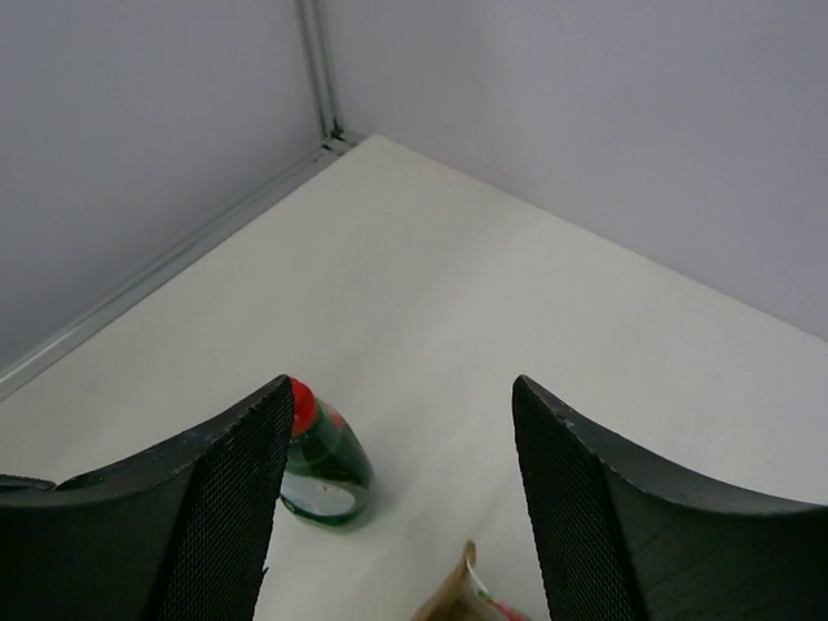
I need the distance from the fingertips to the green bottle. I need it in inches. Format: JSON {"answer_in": 8.0}
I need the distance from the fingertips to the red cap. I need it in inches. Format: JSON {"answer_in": 6.3}
